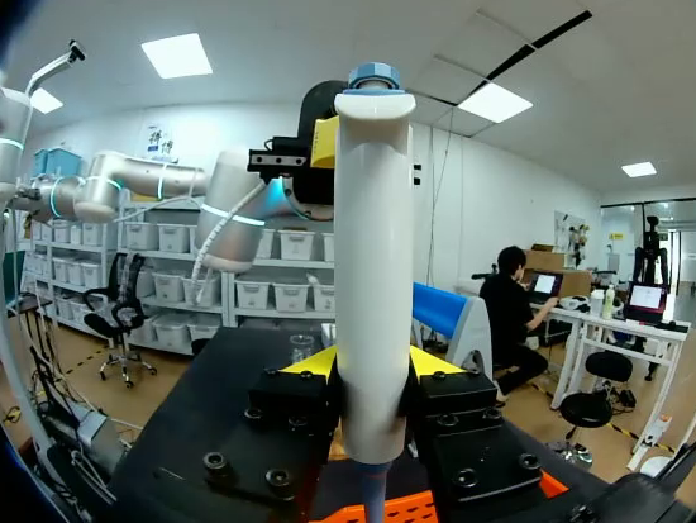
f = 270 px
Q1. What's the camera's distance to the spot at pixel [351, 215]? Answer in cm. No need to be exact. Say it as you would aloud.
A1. eight centimetres

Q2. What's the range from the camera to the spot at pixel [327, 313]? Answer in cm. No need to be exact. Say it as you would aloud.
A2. two hundred twenty-one centimetres

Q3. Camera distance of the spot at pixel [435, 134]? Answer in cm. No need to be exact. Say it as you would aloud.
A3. two hundred eighty-six centimetres

